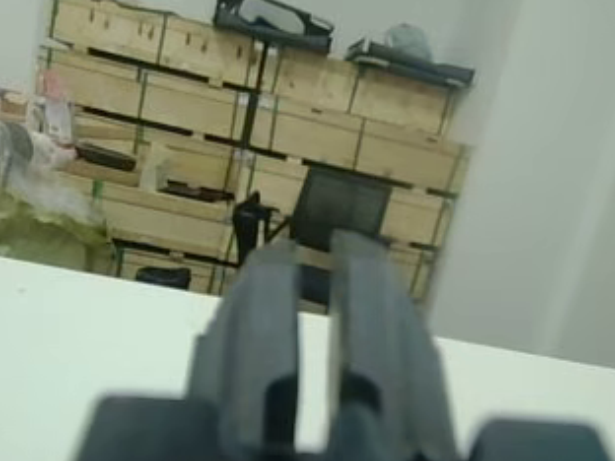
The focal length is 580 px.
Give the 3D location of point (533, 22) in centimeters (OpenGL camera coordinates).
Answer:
(101.3, 92.6, -272.5)

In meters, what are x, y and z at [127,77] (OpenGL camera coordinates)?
(-0.903, 0.757, -3.032)

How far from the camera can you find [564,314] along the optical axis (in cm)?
279.3

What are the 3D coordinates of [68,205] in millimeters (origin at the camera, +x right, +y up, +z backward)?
(-997, 99, -2459)

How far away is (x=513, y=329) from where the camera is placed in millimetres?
2861

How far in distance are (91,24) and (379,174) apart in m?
1.619

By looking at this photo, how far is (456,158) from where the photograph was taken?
10.396ft

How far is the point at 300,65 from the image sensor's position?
3.123 meters

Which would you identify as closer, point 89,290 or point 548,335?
point 89,290

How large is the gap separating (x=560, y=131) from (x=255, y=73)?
151.5 centimetres

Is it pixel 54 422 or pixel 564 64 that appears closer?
pixel 54 422

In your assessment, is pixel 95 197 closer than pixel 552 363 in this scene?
No

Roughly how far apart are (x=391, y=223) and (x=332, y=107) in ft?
2.261

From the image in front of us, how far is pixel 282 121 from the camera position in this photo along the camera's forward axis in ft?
10.233

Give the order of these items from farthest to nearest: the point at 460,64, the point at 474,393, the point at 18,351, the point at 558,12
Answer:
1. the point at 460,64
2. the point at 558,12
3. the point at 474,393
4. the point at 18,351

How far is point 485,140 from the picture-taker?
2.815 m

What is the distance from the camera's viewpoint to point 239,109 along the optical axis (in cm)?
309.5

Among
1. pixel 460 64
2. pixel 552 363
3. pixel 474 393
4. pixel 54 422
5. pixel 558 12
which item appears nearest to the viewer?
pixel 54 422

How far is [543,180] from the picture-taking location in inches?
110.19

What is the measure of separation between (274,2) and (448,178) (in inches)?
48.93

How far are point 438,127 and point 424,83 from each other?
9.27 inches

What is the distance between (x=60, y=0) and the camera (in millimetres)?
3003

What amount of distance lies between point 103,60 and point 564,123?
224.6 centimetres
